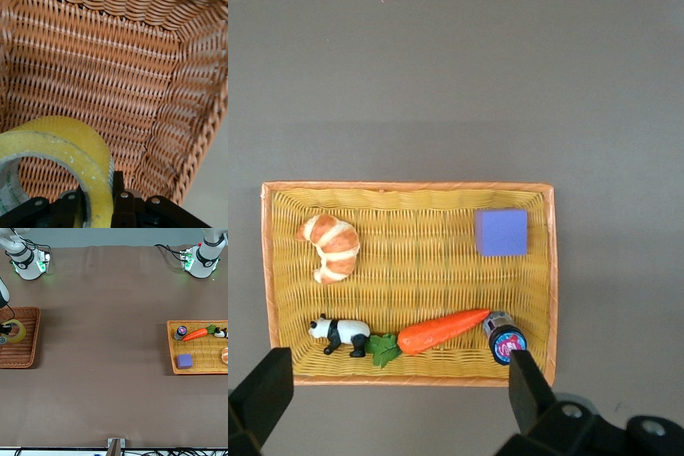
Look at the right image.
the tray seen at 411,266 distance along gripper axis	395 mm
